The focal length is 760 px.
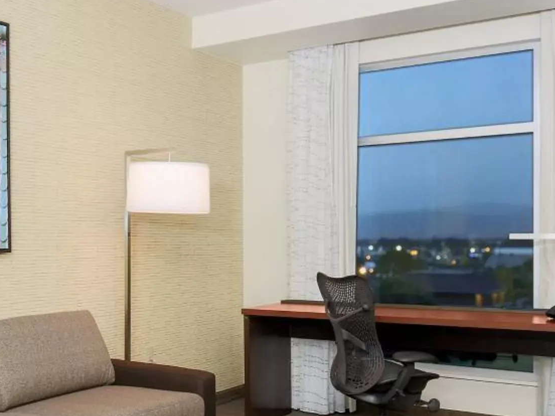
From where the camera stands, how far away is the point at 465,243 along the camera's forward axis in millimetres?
5266

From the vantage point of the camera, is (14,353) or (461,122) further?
(461,122)

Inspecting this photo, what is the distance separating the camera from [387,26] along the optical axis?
5.07 m

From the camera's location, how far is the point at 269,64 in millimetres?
5905

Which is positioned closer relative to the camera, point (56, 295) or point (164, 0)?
point (56, 295)

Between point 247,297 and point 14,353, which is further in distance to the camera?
point 247,297

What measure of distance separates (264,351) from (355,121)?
1.72 m

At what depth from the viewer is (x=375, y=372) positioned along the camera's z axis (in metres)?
4.20

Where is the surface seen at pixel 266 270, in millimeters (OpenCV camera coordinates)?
(-103, 482, 5837)

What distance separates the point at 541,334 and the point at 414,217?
4.50ft

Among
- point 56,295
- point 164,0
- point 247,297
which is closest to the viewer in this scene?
point 56,295

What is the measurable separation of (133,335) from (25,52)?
185cm

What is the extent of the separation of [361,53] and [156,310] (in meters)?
2.28

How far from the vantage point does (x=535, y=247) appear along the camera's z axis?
194 inches

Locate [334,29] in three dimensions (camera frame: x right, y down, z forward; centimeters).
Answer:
(34, -114, 507)

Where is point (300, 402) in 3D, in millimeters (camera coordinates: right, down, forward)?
(149, 1391, 5435)

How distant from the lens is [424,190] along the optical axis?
542 centimetres

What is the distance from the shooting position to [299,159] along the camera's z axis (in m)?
5.58

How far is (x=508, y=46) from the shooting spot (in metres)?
5.11

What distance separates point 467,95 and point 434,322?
1679mm

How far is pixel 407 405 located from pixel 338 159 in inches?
73.4

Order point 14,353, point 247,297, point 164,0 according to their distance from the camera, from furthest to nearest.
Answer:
point 247,297
point 164,0
point 14,353

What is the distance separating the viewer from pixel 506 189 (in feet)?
16.9
